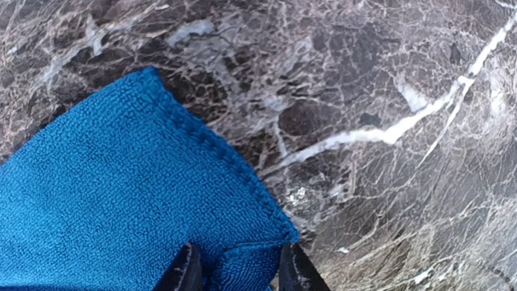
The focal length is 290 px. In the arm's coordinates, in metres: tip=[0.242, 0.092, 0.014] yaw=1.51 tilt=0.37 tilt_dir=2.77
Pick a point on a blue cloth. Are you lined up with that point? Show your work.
Blue cloth: pixel (85, 217)
Where the gripper would land: (241, 255)
Gap right in the picture ≈ -0.054 m
Gap up in the picture ≈ 0.015 m
Picture right, in the arm's axes = (cos(yaw), sin(yaw)) = (cos(1.51), sin(1.51)) = (0.061, 0.998)
Picture up, in the arm's axes = (-sin(yaw), cos(yaw)) = (-0.998, 0.061)
Move = gap right · picture right + gap up · picture up = -0.054 · (0.061, 0.998) + 0.015 · (-0.998, 0.061) = (-0.018, -0.053) m
Target = tip + move = (0.242, 0.092) + (-0.018, -0.053) = (0.224, 0.039) m
Distance to move = √((-0.018)² + (-0.053)²) = 0.056 m
Lined up (within 0.02 m)? 0.056 ≥ 0.02, so no
